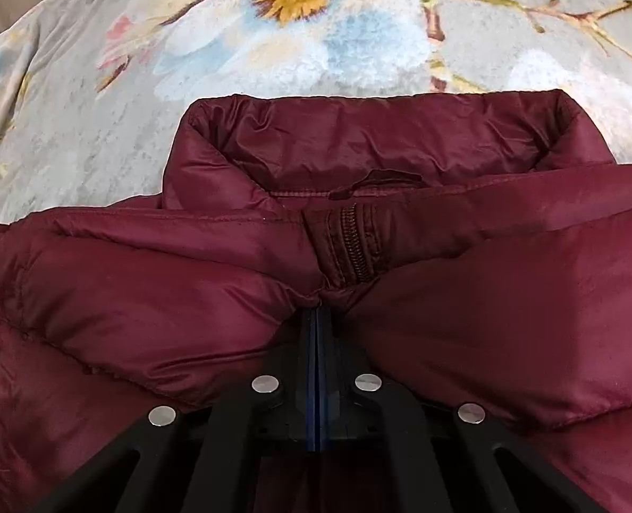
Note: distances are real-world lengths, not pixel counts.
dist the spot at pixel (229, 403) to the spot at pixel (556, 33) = 0.258 metres
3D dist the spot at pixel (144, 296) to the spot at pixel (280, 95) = 0.139 metres
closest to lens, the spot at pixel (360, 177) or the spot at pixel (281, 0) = the spot at pixel (360, 177)
